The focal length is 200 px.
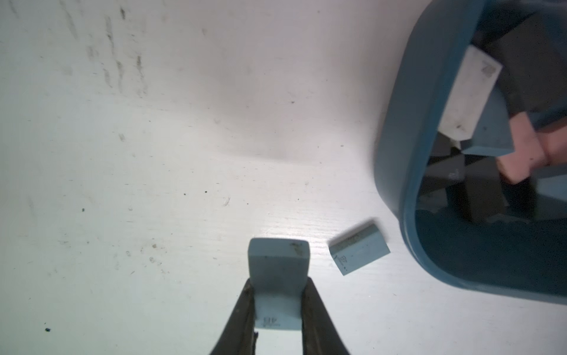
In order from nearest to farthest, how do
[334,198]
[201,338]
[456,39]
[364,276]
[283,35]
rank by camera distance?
[456,39] → [283,35] → [334,198] → [364,276] → [201,338]

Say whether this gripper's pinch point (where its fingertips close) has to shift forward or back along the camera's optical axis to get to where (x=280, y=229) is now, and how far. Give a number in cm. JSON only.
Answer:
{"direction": "forward", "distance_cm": 7.7}

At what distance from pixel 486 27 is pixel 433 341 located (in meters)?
0.26

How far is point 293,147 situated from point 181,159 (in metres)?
0.09

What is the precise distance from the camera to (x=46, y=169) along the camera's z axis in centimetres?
16.3

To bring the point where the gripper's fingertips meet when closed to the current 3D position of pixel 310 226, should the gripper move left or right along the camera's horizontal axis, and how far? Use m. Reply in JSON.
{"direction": "right", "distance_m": 0.025}

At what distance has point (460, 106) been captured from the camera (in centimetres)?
11.1

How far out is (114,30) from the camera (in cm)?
13.3

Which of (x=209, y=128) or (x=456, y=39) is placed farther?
(x=209, y=128)

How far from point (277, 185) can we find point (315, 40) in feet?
0.33

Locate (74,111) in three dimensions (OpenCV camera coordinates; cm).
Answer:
(-15.5, -4.5, 14.9)

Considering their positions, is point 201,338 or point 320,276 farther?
point 201,338

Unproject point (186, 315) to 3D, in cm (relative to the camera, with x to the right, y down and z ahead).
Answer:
(-9.7, 13.6, 20.5)

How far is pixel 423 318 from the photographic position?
0.645 feet

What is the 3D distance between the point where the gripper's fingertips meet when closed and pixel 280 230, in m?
0.08

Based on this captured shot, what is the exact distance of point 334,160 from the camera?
15.3 cm

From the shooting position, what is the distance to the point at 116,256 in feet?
0.61

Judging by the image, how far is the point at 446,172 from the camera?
136 millimetres

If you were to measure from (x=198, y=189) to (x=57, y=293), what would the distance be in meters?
0.19

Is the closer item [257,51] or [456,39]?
[456,39]

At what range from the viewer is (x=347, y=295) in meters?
0.19

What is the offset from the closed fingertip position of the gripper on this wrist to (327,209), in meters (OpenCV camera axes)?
(0.039, -0.024, 0.070)

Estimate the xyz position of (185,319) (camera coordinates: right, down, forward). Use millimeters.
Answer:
(-99, 140, 207)

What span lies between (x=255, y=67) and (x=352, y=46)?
66 millimetres

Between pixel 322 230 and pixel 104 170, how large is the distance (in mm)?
186

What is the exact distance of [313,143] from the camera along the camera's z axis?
15.0 centimetres

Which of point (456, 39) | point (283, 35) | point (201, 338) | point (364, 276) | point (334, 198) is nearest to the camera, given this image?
point (456, 39)
